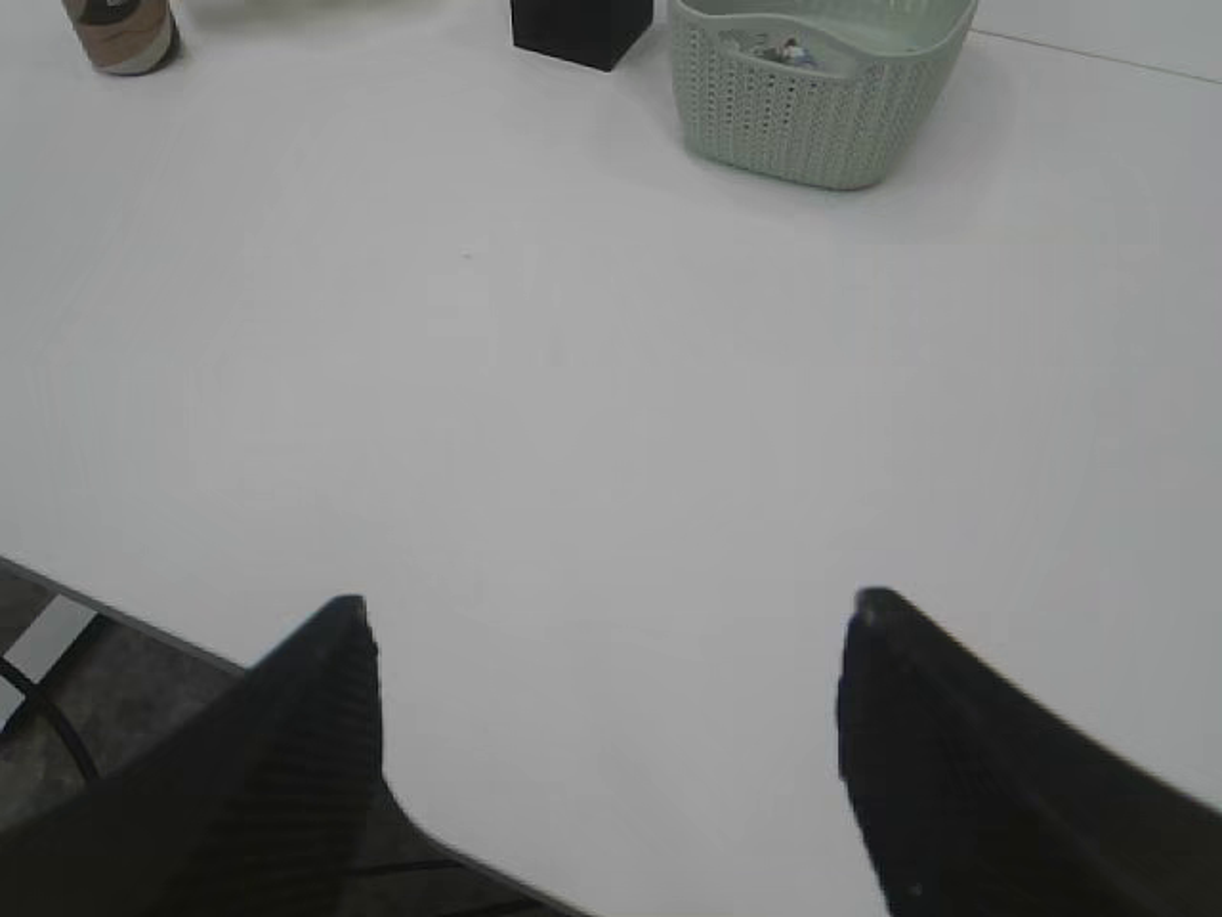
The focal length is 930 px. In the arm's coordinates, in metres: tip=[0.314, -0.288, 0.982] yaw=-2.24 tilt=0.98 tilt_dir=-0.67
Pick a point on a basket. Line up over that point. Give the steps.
Basket: at (799, 90)
Going straight down, the gripper lands at: (591, 859)
Error right in the picture ≈ 0.105 m
Error up in the picture ≈ 0.349 m
Picture right, in the arm's axes = (cos(yaw), sin(yaw)) = (cos(-2.24), sin(-2.24)) = (-0.620, -0.784)
Picture up, in the arm's axes = (-sin(yaw), cos(yaw)) = (0.784, -0.620)
Move = error right · picture right + error up · picture up = 0.105 · (-0.620, -0.784) + 0.349 · (0.784, -0.620) = (0.209, -0.299) m
New position = tip + move = (0.314, -0.288) + (0.209, -0.299) = (0.523, -0.587) m
Distance to move = √(0.209² + (-0.299)²) = 0.365 m
Already lined up (within 0.02 m)? 0.365 ≥ 0.02, so no
